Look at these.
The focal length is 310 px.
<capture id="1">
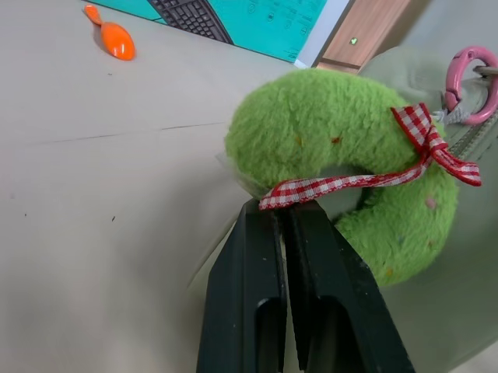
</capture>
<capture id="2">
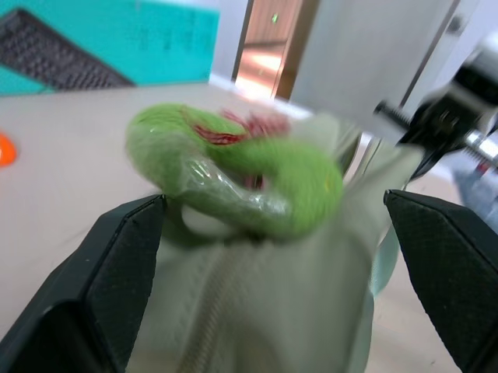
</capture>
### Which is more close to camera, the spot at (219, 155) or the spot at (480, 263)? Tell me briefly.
Looks like the spot at (480, 263).

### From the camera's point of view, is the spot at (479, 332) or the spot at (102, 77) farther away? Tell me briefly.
The spot at (102, 77), by depth.

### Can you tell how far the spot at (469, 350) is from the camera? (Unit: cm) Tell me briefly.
It's roughly 6.5 cm from the lens.

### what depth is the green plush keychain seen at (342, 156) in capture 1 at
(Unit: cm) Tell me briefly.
9.1 cm or so.

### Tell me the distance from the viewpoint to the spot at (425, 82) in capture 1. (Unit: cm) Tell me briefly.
Estimated at 11.7 cm.

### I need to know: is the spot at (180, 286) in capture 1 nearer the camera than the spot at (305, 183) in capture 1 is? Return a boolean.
false

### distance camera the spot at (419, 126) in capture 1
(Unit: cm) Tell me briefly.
Its depth is about 9.0 cm.

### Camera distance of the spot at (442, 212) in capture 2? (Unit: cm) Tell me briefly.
Roughly 7.7 cm from the viewpoint.

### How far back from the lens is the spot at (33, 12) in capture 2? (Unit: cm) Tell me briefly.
I'd estimate 43.6 cm.

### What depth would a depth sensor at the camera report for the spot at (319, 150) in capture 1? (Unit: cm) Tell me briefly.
Its depth is about 8.7 cm.

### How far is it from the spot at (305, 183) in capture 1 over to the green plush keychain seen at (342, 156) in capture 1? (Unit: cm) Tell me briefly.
They're about 1.5 cm apart.

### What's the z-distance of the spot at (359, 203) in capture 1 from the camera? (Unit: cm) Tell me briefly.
Looks like 10.2 cm.

